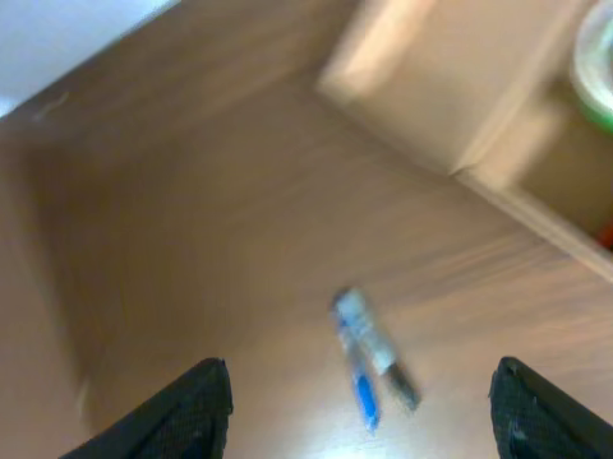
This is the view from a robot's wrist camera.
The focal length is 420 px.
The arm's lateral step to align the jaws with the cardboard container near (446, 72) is 2.9 in right.
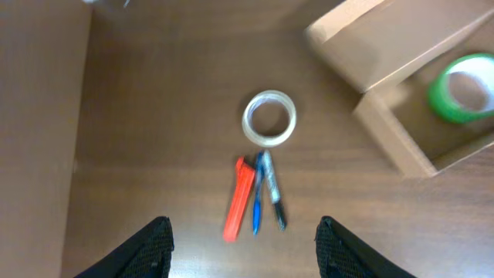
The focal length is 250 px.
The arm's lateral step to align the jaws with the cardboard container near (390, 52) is 8.0 in right.
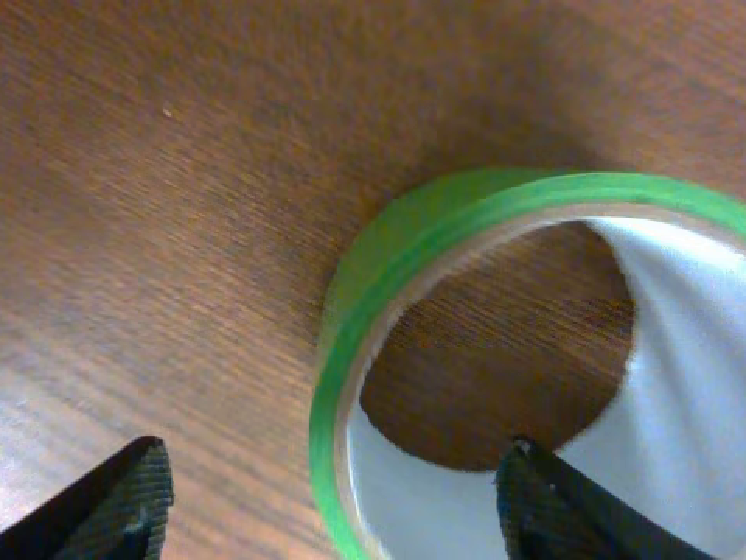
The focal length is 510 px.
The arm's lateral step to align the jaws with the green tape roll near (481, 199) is 0.9 in right.
